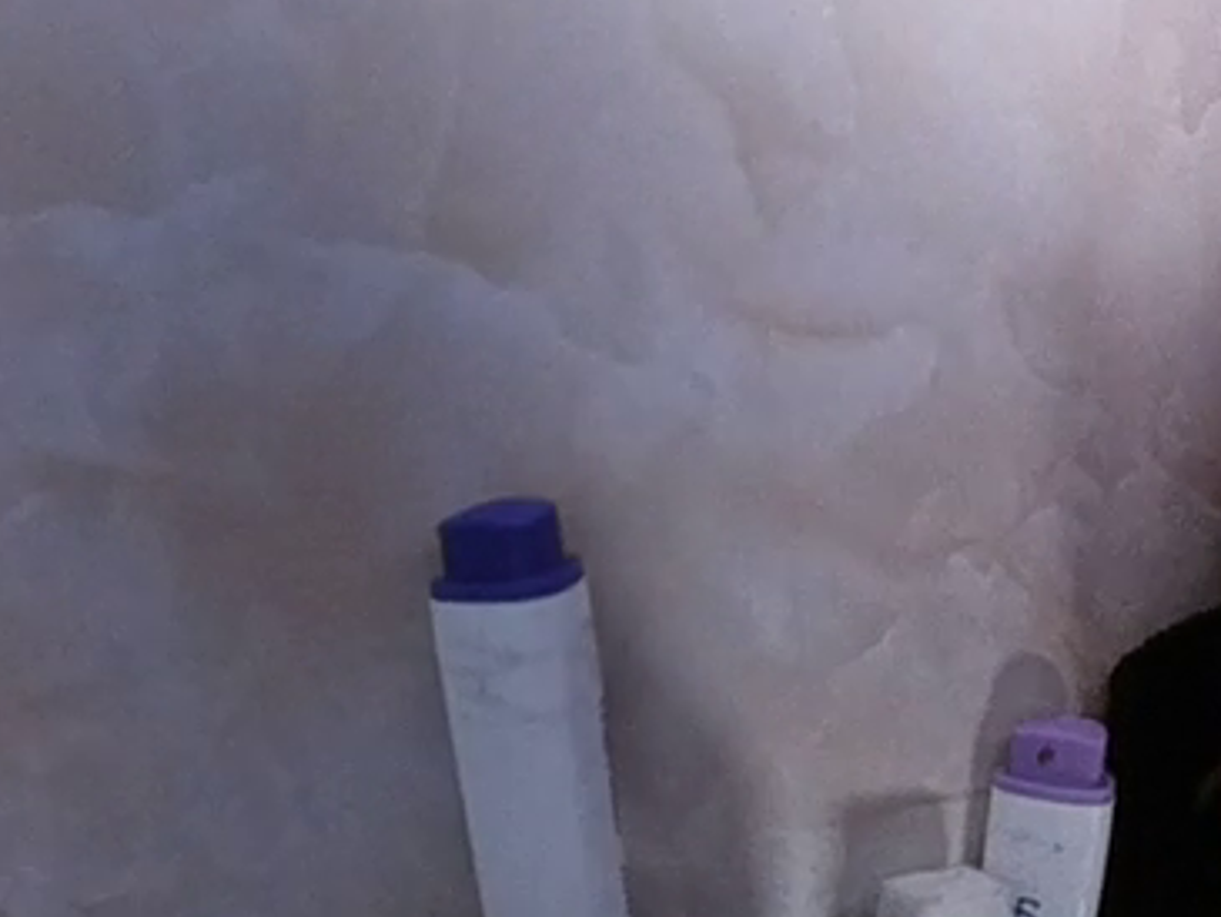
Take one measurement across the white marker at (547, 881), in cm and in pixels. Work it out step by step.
Real size ≈ 1.2 cm
Edges: (481, 891), (620, 872)
Size in the image = √((620 - 481)² + (891 - 872)²) = 140 px
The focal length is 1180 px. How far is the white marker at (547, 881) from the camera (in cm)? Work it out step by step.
Depth = focal length × real size / size in the image = 1180 × 1.2 / 140 = 10.1 cm
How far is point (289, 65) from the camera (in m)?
0.098
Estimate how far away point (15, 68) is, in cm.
9.4
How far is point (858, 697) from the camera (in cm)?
10.8
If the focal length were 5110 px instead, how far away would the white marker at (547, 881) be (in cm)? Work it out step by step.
Depth = focal length × real size / size in the image = 5110 × 1.2 / 140 = 43.8 cm
